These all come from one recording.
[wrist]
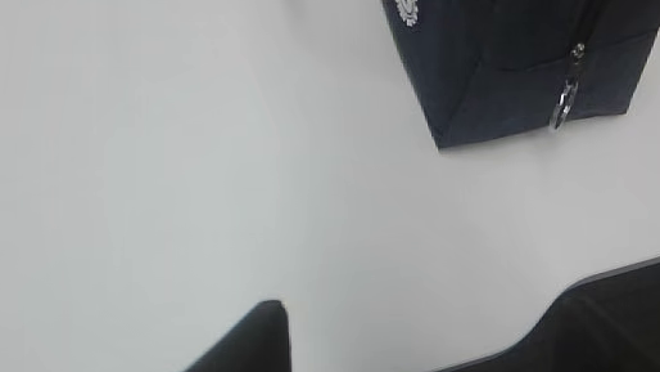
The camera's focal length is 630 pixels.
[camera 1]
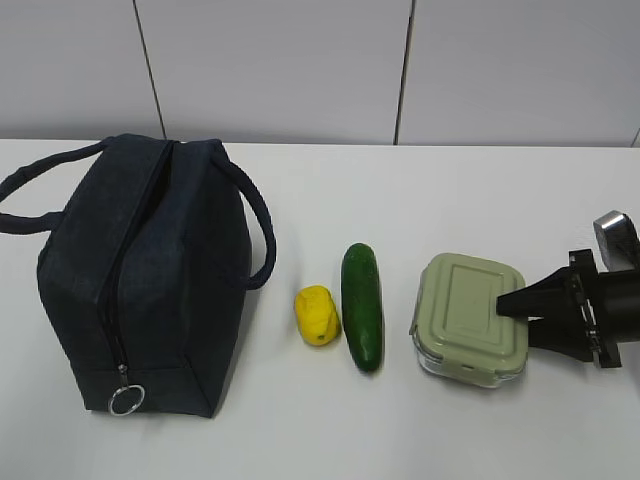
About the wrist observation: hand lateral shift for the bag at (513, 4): 1.5 inches right
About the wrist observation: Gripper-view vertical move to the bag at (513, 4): up
